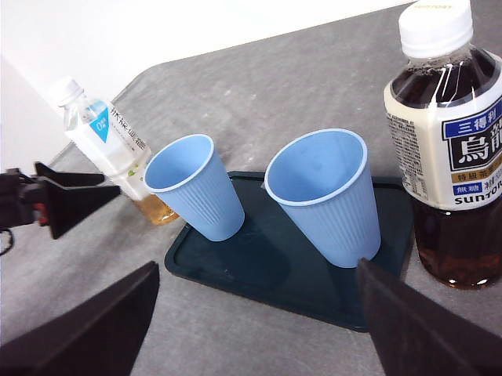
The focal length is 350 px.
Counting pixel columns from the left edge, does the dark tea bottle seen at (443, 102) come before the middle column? No.
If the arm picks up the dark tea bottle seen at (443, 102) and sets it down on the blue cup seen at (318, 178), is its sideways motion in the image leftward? Yes.
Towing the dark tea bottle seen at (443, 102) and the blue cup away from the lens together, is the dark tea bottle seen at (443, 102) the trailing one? Yes.
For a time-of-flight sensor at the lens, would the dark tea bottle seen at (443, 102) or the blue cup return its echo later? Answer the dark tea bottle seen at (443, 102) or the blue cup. The blue cup.
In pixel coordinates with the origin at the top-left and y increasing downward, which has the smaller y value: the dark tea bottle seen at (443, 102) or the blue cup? The dark tea bottle.
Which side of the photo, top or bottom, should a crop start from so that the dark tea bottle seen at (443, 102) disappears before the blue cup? Top.
